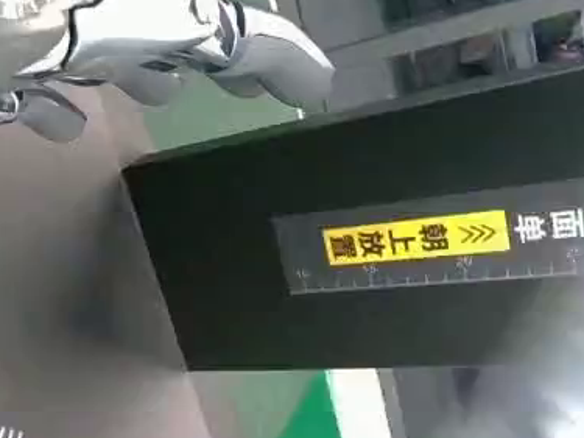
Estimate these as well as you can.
Query: Estimate the distance between the camera and point (86, 312). A rough figure will do.
Result: 368 mm
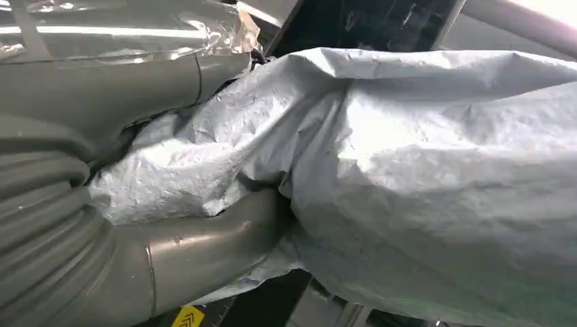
Query: Estimate the distance between the camera and point (452, 16). A rough figure will do.
Result: 297 mm
